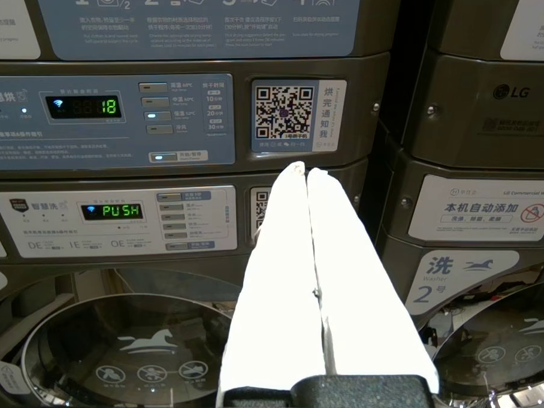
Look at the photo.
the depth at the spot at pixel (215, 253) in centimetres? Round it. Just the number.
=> 53
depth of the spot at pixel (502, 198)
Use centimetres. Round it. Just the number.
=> 51
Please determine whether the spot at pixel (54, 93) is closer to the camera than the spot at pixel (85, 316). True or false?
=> True
